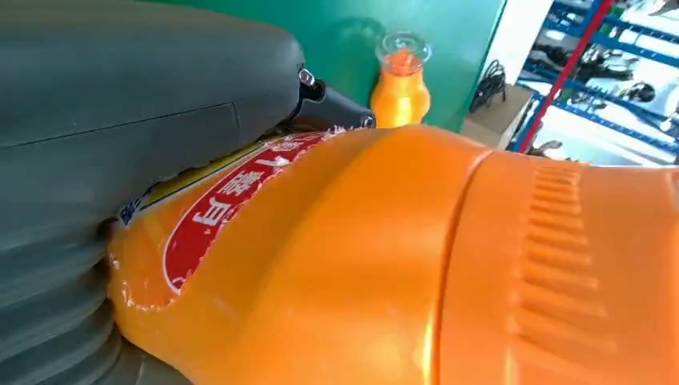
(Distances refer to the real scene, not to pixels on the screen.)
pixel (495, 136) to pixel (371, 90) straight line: 55.1cm.
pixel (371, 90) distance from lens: 43.2cm.
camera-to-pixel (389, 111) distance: 39.7cm.
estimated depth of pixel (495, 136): 86.2cm.
